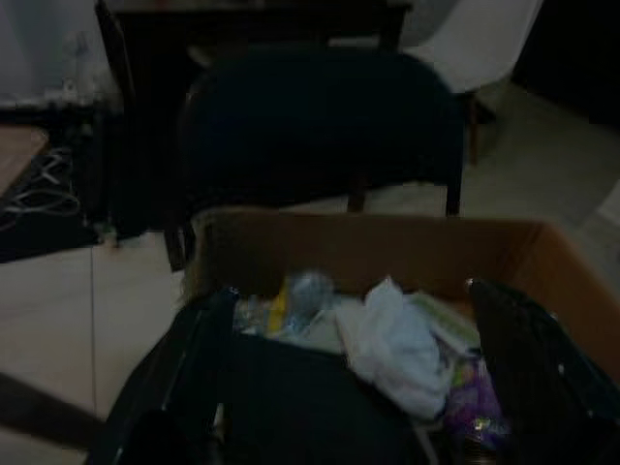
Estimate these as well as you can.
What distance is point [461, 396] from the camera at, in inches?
About 16.8 in.
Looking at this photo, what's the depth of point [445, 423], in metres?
About 0.422 m.
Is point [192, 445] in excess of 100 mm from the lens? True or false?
False.
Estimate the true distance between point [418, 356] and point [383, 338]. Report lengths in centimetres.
About 4.5 cm.
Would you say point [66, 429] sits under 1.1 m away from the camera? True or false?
True.
